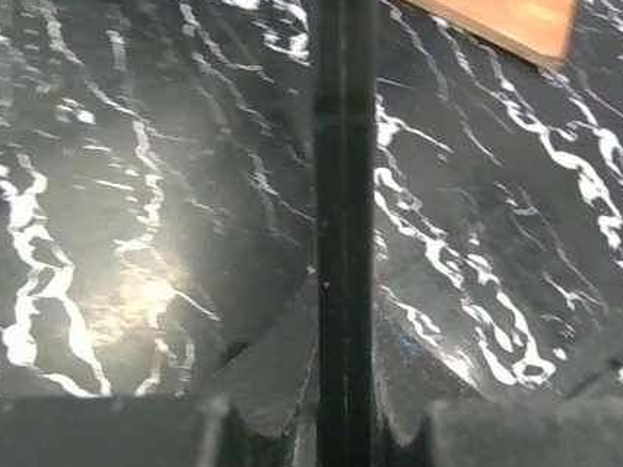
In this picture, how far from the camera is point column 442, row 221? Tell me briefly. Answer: 16.3 in, roughly.
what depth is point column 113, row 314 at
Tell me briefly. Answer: Its depth is about 13.6 in.
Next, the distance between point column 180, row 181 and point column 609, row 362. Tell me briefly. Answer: About 12.0 in apart.
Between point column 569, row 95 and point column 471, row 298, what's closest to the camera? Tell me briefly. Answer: The nearer one is point column 471, row 298.
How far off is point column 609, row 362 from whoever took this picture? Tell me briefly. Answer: I'd say 16.5 in.
